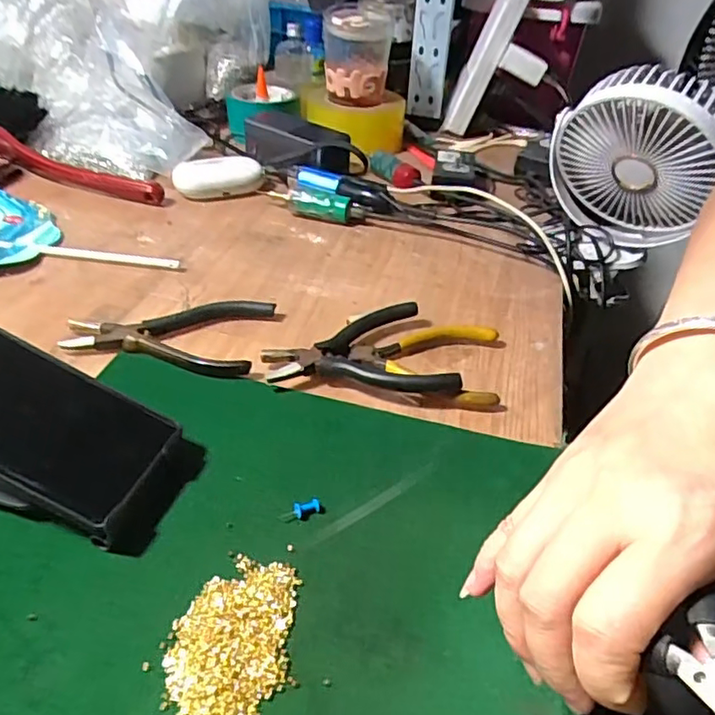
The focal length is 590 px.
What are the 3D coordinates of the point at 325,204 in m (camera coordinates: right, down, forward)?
(-0.031, -0.149, 0.574)

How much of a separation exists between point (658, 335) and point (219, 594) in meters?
0.22

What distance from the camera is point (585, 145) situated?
1.723 feet

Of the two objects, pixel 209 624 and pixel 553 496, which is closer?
pixel 553 496

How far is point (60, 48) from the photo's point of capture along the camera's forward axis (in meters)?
0.67

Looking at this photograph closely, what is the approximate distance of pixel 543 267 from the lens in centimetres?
53.7

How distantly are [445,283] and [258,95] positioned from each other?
0.39 m

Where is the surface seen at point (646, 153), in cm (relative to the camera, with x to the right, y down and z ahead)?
(24.0, -16.9, 48.9)

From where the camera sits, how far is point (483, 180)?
2.303 feet

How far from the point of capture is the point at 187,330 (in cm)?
43.7

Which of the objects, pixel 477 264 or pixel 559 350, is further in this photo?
pixel 477 264

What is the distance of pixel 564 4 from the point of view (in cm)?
77.8

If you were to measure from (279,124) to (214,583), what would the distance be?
0.53 m

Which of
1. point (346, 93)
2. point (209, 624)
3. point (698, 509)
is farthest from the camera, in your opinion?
point (346, 93)

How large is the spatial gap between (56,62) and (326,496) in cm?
63.3

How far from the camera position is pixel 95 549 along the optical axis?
11.71 inches

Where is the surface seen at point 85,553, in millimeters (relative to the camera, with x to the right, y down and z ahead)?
(-137, 99, 296)

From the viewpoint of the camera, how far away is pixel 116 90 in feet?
2.13

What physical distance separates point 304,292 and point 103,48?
1.196 feet

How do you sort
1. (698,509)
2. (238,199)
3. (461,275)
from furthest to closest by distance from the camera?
(238,199), (461,275), (698,509)

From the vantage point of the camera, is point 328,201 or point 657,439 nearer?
point 657,439

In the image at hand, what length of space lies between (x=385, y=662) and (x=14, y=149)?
634 millimetres

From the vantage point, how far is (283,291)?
48.4cm
